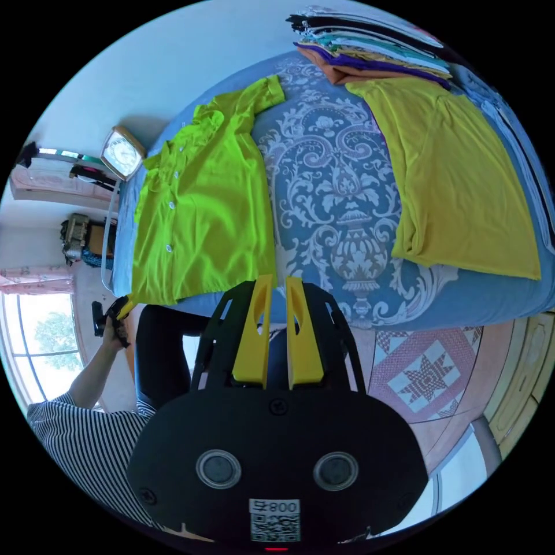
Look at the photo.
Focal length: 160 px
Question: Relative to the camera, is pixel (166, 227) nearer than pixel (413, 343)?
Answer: yep

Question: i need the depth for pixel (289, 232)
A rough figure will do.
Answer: approx. 35 centimeters

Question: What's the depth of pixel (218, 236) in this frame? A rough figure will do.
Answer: approx. 45 centimeters

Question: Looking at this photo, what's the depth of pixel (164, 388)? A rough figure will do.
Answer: approx. 54 centimeters

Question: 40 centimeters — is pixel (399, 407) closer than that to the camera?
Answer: nope

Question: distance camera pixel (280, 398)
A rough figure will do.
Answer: approx. 5 centimeters

